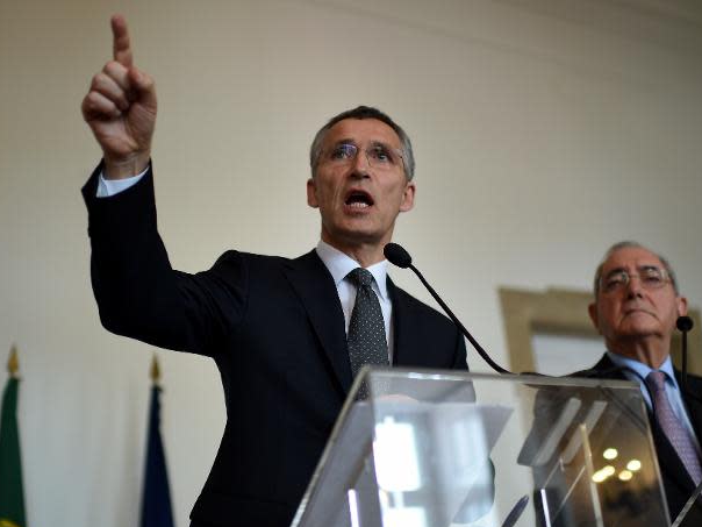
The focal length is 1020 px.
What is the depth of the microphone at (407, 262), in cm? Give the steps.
Opposite edges: (386, 244), (510, 373)
Actual size across the view: about 36.3 cm
Apparent size = sqrt((510 - 386)^2 + (373 - 244)^2) = 179 px
Distance from the camera = focal length * actual size / apparent size = 1020 * 36.3 / 179 = 206.8 cm
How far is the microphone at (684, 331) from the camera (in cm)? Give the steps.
Opposite edges: (685, 315), (685, 386)
Actual size across the view: about 17.9 cm
Apparent size = 386 - 315 = 71 px
Distance from the camera = focal length * actual size / apparent size = 1020 * 17.9 / 71 = 257.2 cm
